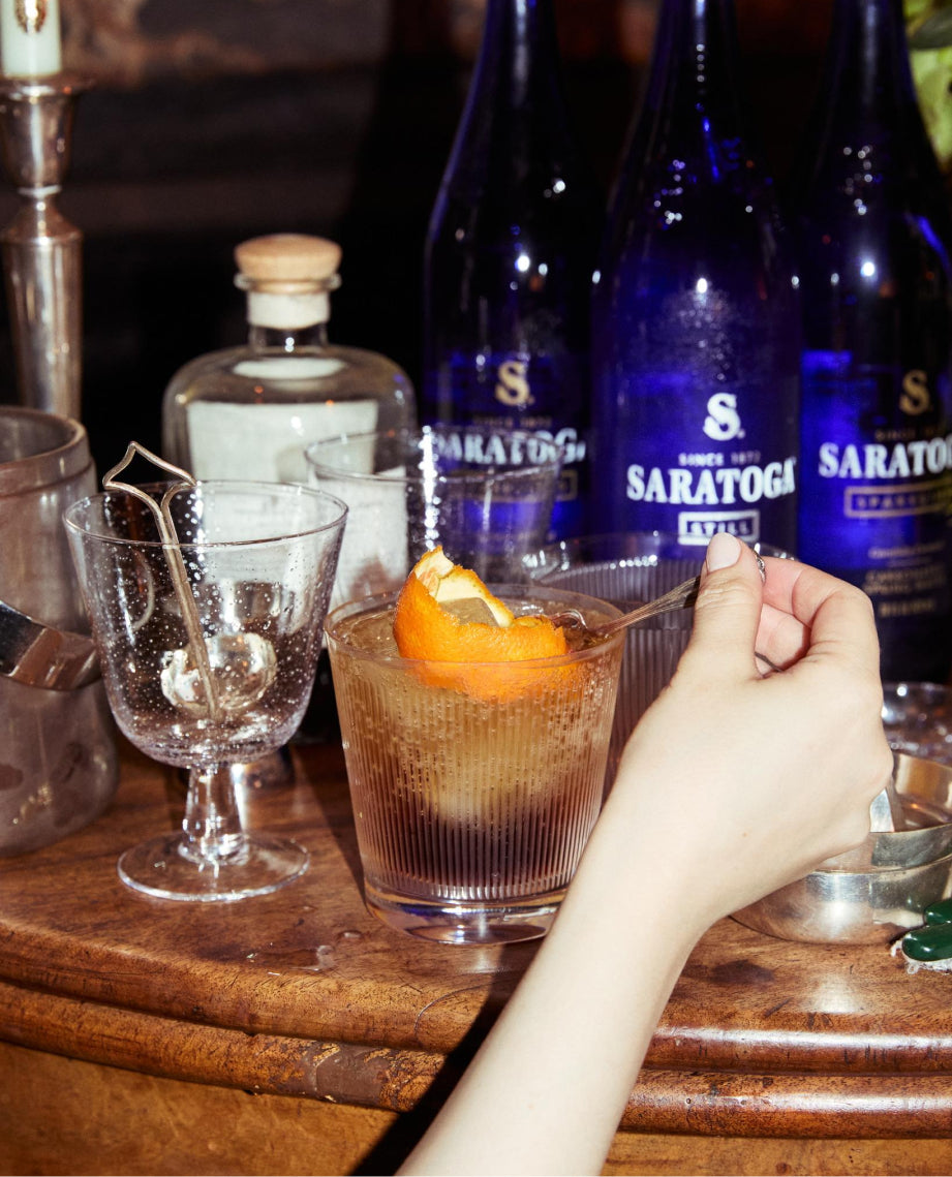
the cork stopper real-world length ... 39 mm
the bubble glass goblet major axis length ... 133 mm
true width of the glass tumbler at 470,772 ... 77 mm
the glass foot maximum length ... 62 mm
